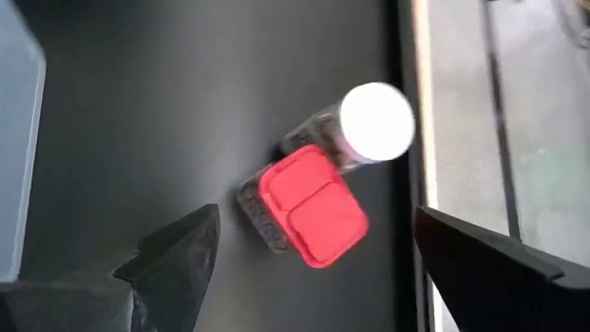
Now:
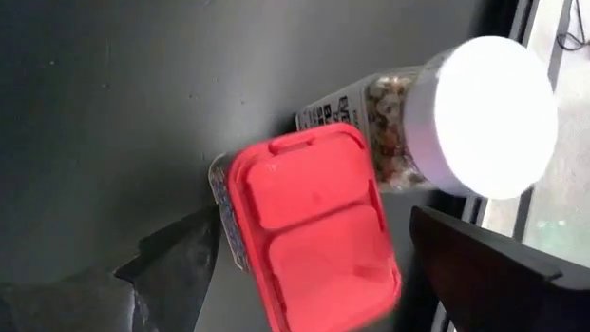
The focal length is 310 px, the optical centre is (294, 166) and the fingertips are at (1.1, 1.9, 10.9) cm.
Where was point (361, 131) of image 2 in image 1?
[320, 145]
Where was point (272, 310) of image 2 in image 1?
[301, 249]
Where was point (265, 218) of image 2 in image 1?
[284, 205]
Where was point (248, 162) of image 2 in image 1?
[267, 180]
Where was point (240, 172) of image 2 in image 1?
[265, 187]
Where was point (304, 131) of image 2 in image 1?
[289, 155]
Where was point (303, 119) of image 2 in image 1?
[284, 144]
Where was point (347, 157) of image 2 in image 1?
[315, 162]
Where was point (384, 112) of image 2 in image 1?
[328, 132]
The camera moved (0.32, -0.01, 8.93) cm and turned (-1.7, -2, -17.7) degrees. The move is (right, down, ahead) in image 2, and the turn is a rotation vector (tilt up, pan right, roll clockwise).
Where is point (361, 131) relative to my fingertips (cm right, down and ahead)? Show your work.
Same point in image 1: (320, 145)
Lens distortion: small
Without the rotation = (320, 145) rotated by (1.7, 2, 17.7) degrees = (337, 146)
Disparity in x = 337 - 361 = -24 px
Pixels from centre = 337 - 294 = 43 px
Depth = (focal length · move right - pixels from centre · move ahead) / disparity = (310 · 0.32 - 43 · 8.93) / (-24) = (99.2 - 383.99) / (-24) = -284.79 / (-24) = 11.9 cm
Right of the camera = (x - centre x) · depth / focal length = (361 - 294) · 11.9 / 310 = 2.6 cm
Down from the camera = (y - centre y) · depth / focal length = (131 - 166) · 11.9 / 310 = -1.3 cm
From the fingertips = (right, down, depth) - fingertips = (2.6, -1.3, 11.9) - (1.1, 1.9, 10.9) = (1.5, -3.2, 1.0) cm
Between the fingers? no
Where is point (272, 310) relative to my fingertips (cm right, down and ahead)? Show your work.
Same point in image 1: (301, 249)
Lens distortion: small
Without the rotation = (301, 249) rotated by (1.7, 2, 17.7) degrees = (288, 239)
Disparity in y = 239 - 310 = -71 px
Pixels from centre = 239 - 166 = 73 px
Depth = (focal length · move down - pixels from centre · move ahead) / disparity = (310 · (-0.01) - 73 · 8.93) / (-71) = (-3.1 - 651.89) / (-71) = -654.99 / (-71) = 9.2 cm
Right of the camera = (x - centre x) · depth / focal length = (272 - 294) · 9.2 / 310 = -0.7 cm
Down from the camera = (y - centre y) · depth / focal length = (310 - 166) · 9.2 / 310 = 4.3 cm
From the fingertips = (right, down, depth) - fingertips = (-0.7, 4.3, 9.2) - (1.1, 1.9, 10.9) = (-1.8, 2.4, -1.7) cm
Between the fingers? maybe
